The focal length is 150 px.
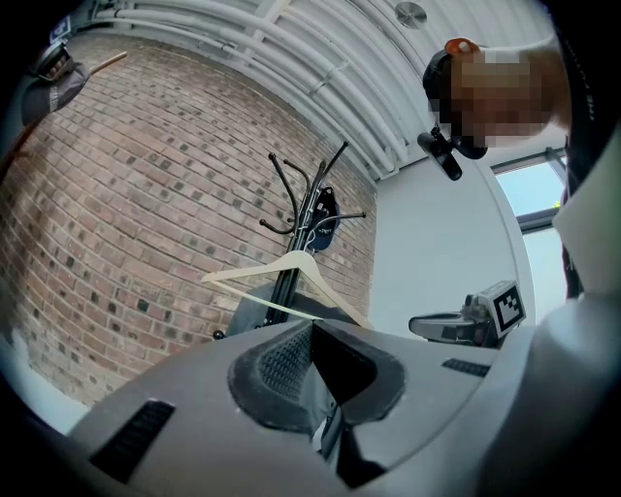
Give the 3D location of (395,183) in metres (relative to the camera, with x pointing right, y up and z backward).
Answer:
(0.922, 0.704, -1.398)

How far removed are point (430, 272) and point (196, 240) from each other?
4.539 ft

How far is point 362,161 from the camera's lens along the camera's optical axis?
1410 millimetres

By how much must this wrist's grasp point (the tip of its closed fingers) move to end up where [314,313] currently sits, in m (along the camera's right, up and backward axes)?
(0.003, -0.123, -0.268)

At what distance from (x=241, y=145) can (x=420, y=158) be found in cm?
168.4

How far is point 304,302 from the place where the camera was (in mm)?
397

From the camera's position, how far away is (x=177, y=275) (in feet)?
1.377

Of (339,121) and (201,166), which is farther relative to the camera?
(339,121)

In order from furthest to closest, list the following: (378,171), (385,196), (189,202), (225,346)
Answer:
(385,196), (378,171), (189,202), (225,346)

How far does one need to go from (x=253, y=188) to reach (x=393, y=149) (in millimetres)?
1224

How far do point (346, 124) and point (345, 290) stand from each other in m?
1.335

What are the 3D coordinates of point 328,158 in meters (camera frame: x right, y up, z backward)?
(0.142, 0.728, -1.077)

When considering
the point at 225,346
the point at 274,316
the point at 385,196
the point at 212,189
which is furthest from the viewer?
the point at 385,196

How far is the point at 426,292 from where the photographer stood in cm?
85.4

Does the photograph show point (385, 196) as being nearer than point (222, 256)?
No

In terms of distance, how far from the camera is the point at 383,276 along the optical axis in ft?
3.730

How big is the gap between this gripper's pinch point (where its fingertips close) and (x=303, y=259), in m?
0.253

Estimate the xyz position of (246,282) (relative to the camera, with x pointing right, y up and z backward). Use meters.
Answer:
(-0.270, -0.147, -0.581)

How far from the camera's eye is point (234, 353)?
0.183ft

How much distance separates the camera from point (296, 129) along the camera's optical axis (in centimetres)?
90.9

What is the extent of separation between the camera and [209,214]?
522mm

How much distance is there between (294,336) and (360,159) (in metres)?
1.728

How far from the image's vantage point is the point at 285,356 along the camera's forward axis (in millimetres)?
68

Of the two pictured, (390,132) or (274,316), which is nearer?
(274,316)

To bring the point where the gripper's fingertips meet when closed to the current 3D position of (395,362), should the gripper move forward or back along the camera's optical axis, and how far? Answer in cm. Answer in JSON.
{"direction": "back", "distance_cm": 6.5}

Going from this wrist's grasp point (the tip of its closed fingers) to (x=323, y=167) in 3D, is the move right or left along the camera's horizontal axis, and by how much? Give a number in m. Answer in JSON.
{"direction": "right", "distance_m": 0.045}

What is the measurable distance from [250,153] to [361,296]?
3.895ft
